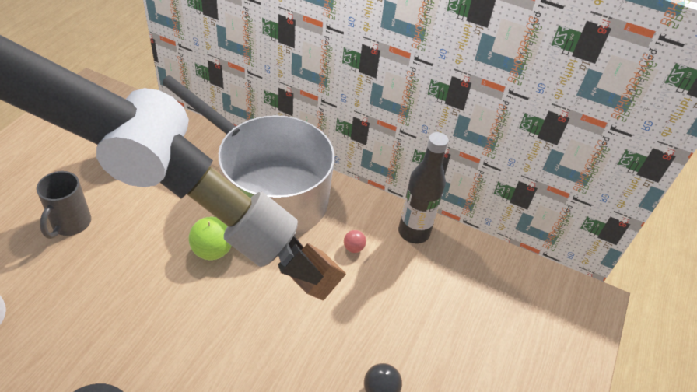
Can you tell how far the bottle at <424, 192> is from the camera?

around 102.9 cm

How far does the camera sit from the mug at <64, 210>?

around 103.0 cm

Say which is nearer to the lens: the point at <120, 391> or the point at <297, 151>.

the point at <120, 391>

